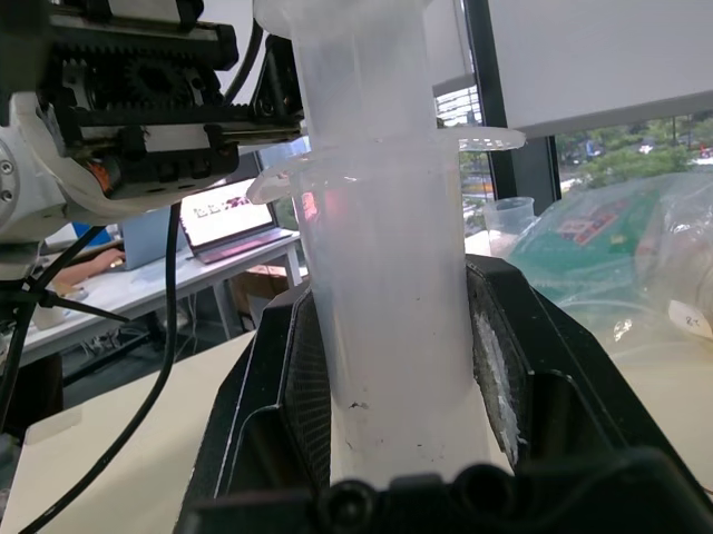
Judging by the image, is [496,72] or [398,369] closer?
[398,369]

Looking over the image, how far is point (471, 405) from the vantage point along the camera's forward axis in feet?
0.300

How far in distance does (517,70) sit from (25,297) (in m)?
0.864

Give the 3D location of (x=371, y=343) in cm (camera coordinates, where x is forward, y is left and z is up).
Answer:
(8.3, -0.4, -1.4)

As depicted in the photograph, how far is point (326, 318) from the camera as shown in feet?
0.283

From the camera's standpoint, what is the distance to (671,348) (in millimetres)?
367

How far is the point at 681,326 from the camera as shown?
0.358 meters

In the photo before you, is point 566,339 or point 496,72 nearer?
point 566,339

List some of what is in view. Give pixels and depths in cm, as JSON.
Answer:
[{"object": "barrel", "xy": [383, 312], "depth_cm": 8.0}]

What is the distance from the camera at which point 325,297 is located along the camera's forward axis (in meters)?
0.085

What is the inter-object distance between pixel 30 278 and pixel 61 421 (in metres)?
0.338

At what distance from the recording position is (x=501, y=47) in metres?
0.843

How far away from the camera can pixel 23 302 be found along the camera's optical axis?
23.1 centimetres

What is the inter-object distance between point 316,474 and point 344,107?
0.063 m

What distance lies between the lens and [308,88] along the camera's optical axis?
84mm

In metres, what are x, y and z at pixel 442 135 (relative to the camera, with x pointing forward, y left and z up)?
(0.075, -0.016, 0.023)
